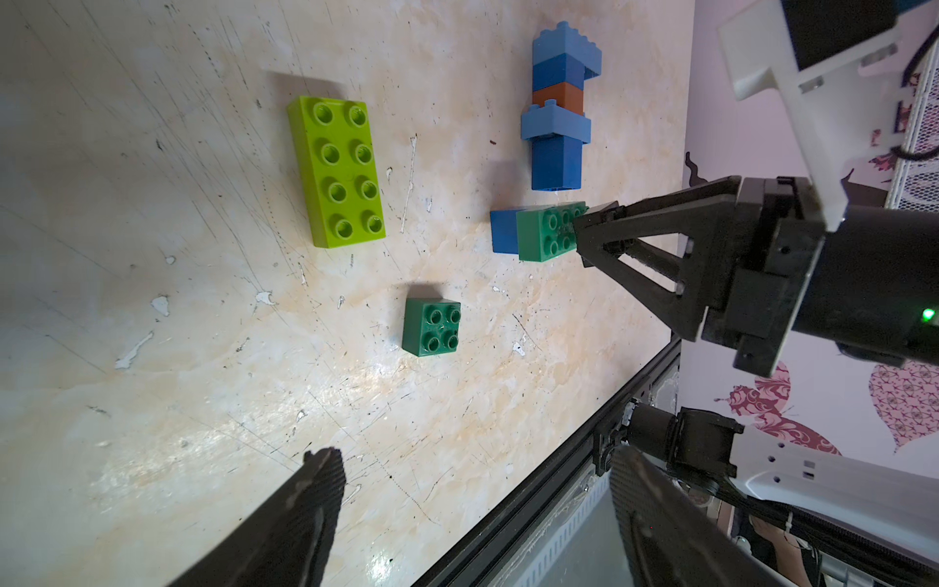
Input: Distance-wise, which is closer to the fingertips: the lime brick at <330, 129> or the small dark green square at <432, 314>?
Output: the small dark green square
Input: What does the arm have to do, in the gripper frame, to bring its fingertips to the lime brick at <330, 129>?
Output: left 2.6 inches, up 3.1 inches, forward 4.0 inches
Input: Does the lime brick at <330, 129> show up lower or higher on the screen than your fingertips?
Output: higher
